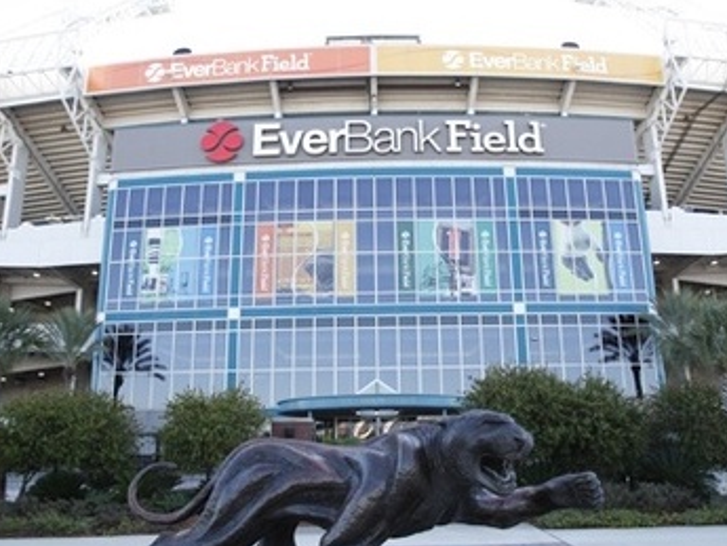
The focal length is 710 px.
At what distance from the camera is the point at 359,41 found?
4590 cm

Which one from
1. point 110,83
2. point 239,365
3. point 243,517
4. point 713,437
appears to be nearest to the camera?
point 243,517

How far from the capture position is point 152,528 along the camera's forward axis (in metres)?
20.5

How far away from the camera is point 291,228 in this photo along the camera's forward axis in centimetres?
3787

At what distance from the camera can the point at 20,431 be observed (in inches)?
955

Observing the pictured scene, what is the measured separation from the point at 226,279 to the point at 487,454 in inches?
1234

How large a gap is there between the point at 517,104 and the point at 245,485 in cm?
4044

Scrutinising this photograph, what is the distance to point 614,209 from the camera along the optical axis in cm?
3793

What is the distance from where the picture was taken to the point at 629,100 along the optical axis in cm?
4380

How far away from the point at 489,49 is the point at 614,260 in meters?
14.6

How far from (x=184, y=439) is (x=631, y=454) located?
15.3 meters

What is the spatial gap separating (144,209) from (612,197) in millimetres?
25263

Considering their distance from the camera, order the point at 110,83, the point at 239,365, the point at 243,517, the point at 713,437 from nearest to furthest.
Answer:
1. the point at 243,517
2. the point at 713,437
3. the point at 239,365
4. the point at 110,83

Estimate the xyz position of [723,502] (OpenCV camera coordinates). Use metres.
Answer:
(11.16, 7.11, 21.59)

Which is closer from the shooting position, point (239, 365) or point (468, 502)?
point (468, 502)

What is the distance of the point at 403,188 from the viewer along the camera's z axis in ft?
126

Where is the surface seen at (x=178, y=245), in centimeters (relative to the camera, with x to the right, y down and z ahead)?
(-979, -143, 3805)

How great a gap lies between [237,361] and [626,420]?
62.8 ft

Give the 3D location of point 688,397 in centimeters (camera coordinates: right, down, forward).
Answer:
(1121, 430, 2423)

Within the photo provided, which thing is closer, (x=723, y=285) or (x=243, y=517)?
(x=243, y=517)

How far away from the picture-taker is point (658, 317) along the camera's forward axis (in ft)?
94.2

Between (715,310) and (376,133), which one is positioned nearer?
(715,310)

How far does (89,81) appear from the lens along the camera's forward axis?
4280cm
